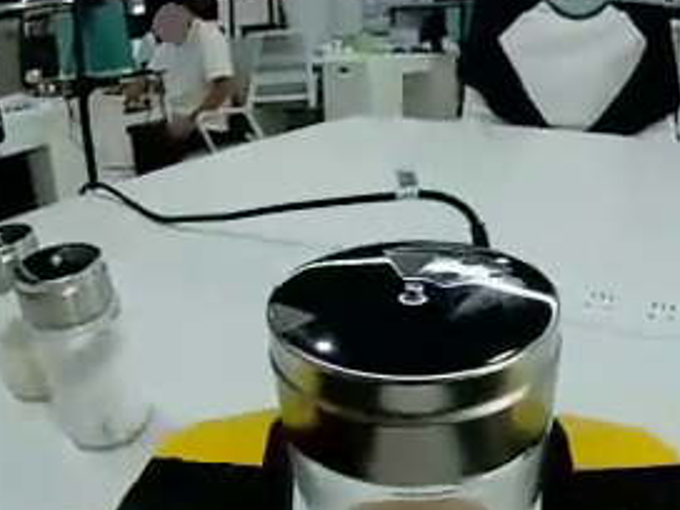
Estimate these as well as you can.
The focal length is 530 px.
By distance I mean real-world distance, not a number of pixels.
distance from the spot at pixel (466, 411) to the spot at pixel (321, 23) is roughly 6120 mm
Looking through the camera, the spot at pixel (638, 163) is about 604 mm away.
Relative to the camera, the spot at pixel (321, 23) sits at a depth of 5595 mm.
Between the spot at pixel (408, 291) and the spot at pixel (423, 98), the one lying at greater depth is the spot at pixel (423, 98).
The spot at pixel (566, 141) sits 752 mm from the camera.
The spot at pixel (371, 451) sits 82 mm from the camera.
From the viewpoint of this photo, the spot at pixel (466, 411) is 77 mm away.
